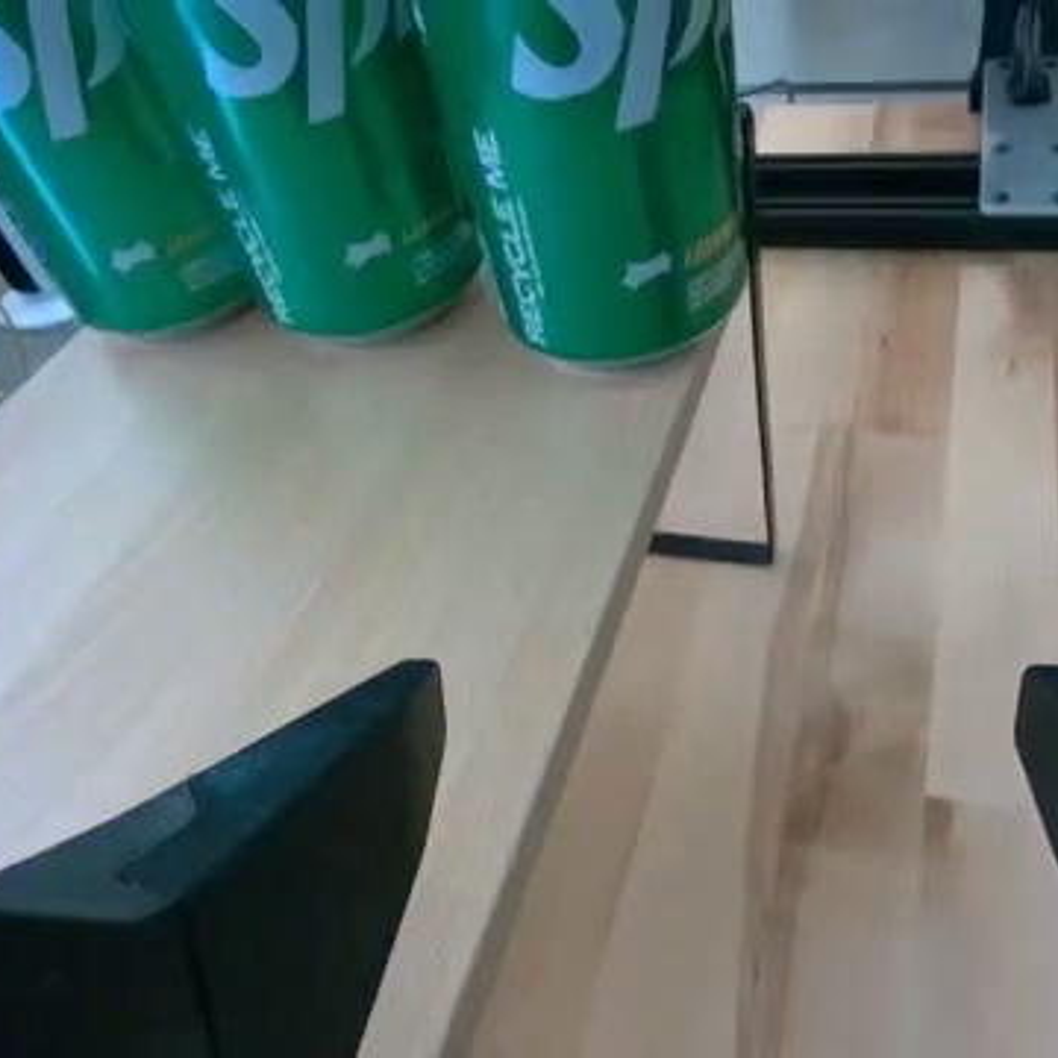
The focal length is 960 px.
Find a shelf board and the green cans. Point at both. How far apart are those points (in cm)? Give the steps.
Shelf board: at (227, 559), depth: about 21.1 cm
Green cans: at (577, 177), depth: about 19.8 cm
Difference across the image: about 11.2 cm
Depth difference = 21.1 - 19.8 = 1.3 cm
Distance = sqrt(difference across the image^2 + depth difference^2) = sqrt(11.2^2 + 1.3^2) = 11.3 cm
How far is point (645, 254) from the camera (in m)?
0.211
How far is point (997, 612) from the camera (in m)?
0.350
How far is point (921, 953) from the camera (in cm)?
27.3
